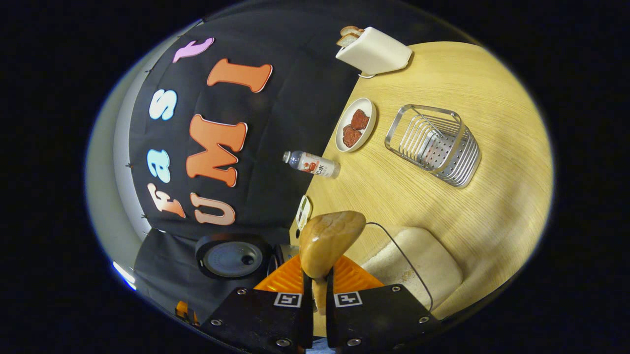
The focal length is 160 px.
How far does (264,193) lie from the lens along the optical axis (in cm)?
81.4

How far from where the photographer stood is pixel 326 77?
53.6 cm

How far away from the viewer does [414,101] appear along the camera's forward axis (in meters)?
0.241

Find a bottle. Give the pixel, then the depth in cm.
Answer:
(311, 164), 46.8 cm

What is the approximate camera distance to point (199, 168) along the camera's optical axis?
65.1 cm

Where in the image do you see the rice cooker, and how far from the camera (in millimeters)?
(236,258), 379 millimeters

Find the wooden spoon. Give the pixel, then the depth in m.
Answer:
[327, 241], 0.083 m

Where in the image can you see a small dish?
(303, 212)

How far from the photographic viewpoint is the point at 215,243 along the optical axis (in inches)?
11.84

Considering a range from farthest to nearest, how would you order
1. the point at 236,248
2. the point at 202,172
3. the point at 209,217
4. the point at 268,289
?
the point at 209,217, the point at 202,172, the point at 236,248, the point at 268,289

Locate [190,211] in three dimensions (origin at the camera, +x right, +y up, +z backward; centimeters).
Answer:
(-81.7, -23.0, -76.1)

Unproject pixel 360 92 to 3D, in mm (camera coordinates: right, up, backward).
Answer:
(164, 370, -487)

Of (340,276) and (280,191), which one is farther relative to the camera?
(280,191)

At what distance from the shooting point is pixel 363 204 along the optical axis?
1.159 ft

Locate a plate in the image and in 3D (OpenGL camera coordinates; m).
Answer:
[355, 126], at (0.120, 0.186, -0.447)

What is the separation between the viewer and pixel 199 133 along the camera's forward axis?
1.846ft

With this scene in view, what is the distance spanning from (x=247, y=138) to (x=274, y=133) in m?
0.127

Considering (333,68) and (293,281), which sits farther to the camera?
(333,68)

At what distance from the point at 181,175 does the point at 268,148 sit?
558 millimetres

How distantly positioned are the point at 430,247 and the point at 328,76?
716 mm

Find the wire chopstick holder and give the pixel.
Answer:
(436, 145)

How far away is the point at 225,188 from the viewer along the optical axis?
750mm

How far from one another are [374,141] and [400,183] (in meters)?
0.158
